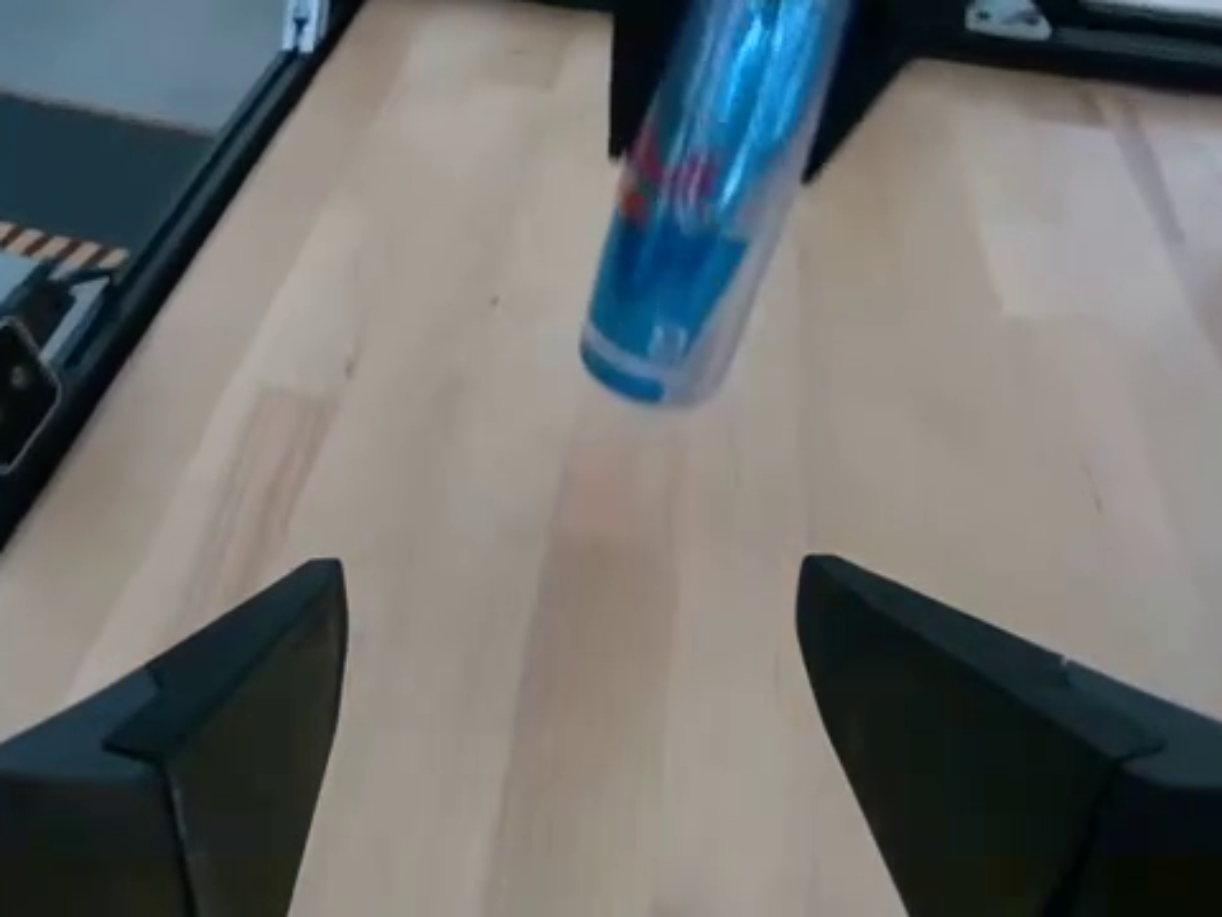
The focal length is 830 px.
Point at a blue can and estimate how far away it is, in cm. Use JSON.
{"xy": [719, 151], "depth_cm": 22.1}
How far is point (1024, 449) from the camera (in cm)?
33.4
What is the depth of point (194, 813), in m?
0.061
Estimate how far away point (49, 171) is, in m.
1.675
